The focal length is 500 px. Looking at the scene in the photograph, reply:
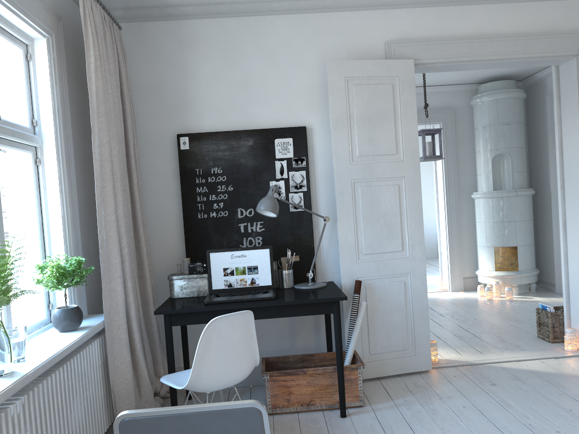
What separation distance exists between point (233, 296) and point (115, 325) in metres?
0.72

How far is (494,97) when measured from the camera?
632 centimetres

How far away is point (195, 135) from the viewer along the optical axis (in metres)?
3.66

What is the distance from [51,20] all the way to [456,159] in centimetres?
540

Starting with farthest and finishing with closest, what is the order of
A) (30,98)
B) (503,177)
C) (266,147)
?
(503,177), (266,147), (30,98)

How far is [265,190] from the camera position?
3.70 metres

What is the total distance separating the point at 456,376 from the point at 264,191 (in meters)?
1.96

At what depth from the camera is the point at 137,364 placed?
10.1 ft

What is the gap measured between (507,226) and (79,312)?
17.6 feet

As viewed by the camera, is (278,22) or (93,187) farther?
(278,22)

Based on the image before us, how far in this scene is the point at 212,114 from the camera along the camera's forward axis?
146 inches

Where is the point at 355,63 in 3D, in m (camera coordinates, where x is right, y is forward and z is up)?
(0.48, 3.61, 1.18)

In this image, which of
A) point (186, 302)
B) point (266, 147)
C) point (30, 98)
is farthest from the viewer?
point (266, 147)

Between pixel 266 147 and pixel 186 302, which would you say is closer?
pixel 186 302

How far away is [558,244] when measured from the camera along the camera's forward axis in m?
6.25

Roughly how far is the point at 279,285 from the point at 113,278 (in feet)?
3.68

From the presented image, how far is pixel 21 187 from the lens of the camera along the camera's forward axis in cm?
263

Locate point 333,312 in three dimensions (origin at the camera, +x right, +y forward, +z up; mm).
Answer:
(269, 3082, -529)

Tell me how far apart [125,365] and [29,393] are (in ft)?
3.15

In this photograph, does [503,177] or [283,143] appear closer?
[283,143]

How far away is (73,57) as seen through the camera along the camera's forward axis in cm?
317

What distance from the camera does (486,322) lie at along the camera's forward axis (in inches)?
203

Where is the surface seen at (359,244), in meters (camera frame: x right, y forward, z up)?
(0.51, 3.66, -0.13)
